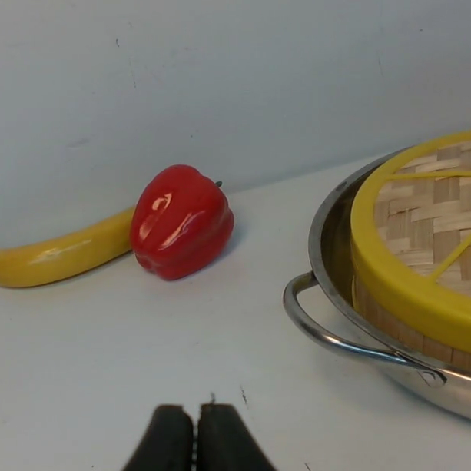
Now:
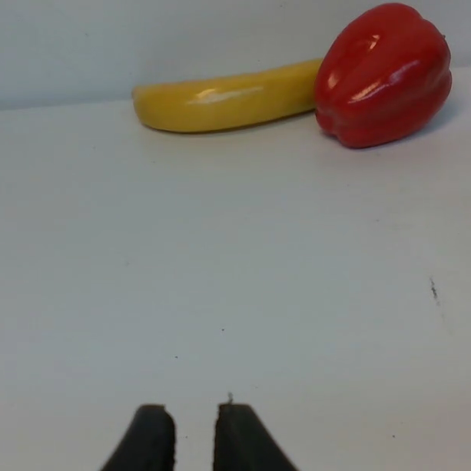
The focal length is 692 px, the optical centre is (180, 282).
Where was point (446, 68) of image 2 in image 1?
[226, 209]
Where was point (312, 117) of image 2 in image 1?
[134, 257]
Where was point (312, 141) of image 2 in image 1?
[137, 277]
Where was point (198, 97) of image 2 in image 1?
[39, 258]
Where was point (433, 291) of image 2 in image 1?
[243, 398]
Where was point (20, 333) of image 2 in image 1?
out of view
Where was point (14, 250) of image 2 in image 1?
out of view
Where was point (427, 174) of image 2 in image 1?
[229, 295]
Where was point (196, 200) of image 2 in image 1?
[52, 351]
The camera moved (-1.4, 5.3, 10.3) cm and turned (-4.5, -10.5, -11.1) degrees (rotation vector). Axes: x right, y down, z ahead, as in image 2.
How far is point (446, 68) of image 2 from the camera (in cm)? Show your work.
Same point in image 1: (226, 209)
Lens distortion: small
Without the rotation = (226, 209) rotated by (4.5, 10.5, 11.1) degrees = (376, 174)
Disparity in y = 174 - 68 = 106 px
Pixels from centre = 174 - 282 = -108 px
Depth = (focal length * move down - pixels from centre * move ahead) / disparity = (692 * 5.3 - (-108) * 10.3) / 106 = (3667.6 - (-1112.4)) / 106 = 4780 / 106 = 45.1 cm
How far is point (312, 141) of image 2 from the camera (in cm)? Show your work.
Same point in image 1: (137, 277)
Lens distortion: small
Without the rotation = (137, 277) rotated by (4.5, 10.5, 11.1) degrees = (271, 227)
Disparity in y = 227 - 141 = 86 px
Pixels from centre = 227 - 282 = -55 px
Depth = (focal length * move down - pixels from centre * move ahead) / disparity = (692 * 5.3 - (-55) * 10.3) / 86 = (3667.6 - (-566.5)) / 86 = 4234.1 / 86 = 49.2 cm
